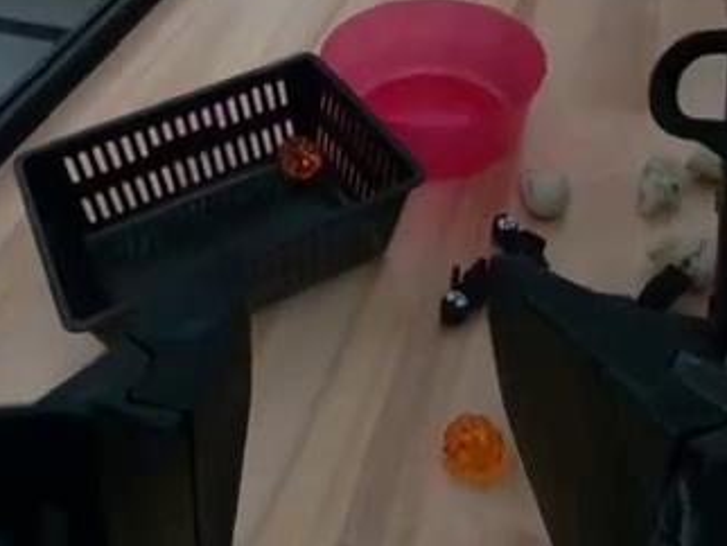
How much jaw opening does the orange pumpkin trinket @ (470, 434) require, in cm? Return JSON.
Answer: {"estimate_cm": 2}
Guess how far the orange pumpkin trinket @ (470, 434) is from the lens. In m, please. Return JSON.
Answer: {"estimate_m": 0.27}
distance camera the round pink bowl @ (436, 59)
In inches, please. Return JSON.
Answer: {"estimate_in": 17}
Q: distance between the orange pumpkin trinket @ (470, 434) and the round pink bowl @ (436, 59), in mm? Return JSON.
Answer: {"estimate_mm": 230}
